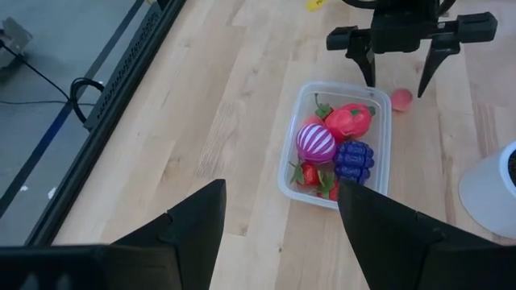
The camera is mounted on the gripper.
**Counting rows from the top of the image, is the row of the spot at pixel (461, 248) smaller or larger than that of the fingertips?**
larger

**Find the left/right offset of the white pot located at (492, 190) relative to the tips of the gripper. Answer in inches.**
9.2 in right

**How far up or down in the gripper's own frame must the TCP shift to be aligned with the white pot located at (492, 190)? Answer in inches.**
3.2 in down

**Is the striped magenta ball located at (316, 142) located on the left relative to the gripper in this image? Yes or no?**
no

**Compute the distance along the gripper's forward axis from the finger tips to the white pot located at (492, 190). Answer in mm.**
146 mm

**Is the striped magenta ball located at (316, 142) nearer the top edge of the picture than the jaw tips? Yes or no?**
yes

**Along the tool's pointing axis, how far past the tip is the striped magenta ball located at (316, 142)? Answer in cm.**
20.9 cm

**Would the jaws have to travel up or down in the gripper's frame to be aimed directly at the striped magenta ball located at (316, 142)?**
down

